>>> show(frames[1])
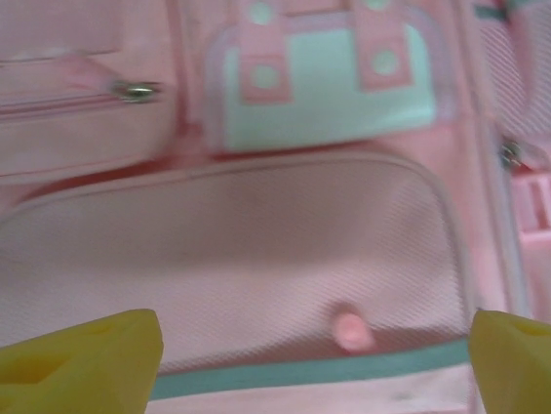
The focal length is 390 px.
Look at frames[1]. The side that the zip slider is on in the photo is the left.
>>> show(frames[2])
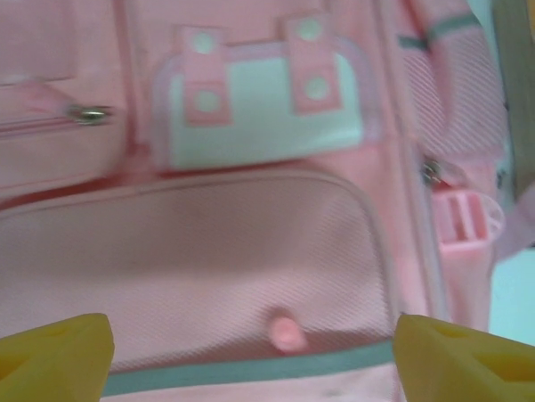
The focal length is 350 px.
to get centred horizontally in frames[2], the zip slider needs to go right.
